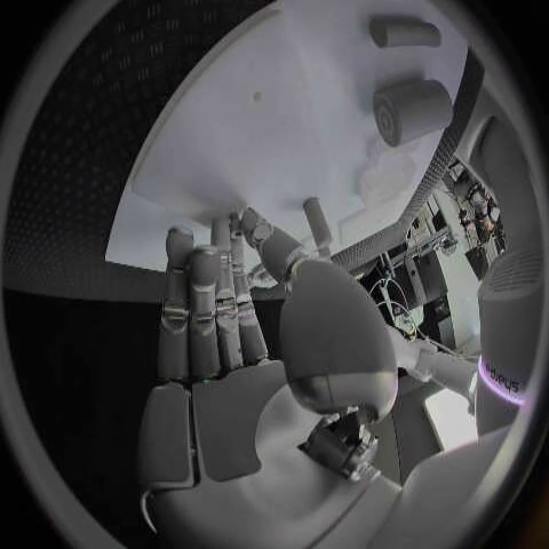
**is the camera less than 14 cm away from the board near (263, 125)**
yes

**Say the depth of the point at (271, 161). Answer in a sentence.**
The point at (271, 161) sits about 9.4 cm away.

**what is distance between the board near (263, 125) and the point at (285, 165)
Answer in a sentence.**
I'd say 3.4 cm.

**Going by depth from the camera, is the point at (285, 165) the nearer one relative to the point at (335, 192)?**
yes

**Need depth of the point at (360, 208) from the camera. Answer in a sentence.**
The camera is 19.5 cm from the point at (360, 208).

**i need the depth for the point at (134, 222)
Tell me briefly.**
9.8 cm or so.

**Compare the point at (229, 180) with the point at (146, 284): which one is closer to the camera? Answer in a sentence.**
Pretty sure it's the point at (229, 180).

